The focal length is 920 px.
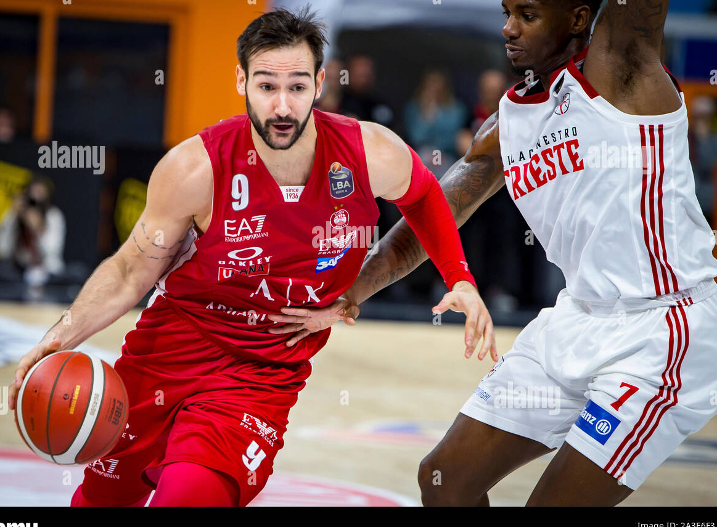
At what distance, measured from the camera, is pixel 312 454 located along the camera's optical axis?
552 centimetres

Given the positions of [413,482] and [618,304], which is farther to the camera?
[413,482]

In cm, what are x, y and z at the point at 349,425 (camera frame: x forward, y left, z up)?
(624, 6, -110)

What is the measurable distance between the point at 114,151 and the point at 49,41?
374 cm

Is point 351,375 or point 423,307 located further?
point 423,307

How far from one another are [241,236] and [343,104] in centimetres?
703

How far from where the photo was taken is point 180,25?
13.7 metres

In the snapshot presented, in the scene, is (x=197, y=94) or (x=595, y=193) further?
(x=197, y=94)

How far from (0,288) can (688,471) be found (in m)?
7.58

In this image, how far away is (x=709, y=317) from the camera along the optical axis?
296 cm

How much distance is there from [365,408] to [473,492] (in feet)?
11.6

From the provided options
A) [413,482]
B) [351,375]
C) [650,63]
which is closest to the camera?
[650,63]

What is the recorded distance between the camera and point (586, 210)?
3.03 m

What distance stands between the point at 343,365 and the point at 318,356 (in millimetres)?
408

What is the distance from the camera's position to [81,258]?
1042cm

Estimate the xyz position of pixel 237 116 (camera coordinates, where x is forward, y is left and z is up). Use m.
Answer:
(3.39, 0.45, 0.54)

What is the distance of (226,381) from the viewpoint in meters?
3.26

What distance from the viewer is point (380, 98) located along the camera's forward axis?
13734mm

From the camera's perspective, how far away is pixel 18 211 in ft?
33.0

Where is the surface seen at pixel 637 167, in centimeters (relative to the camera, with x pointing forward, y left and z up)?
(294, -88, 30)

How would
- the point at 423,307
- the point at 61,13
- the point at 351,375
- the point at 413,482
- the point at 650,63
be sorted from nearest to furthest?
the point at 650,63 → the point at 413,482 → the point at 351,375 → the point at 423,307 → the point at 61,13

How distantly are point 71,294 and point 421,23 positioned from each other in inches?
268

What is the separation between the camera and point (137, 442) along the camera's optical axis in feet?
10.9
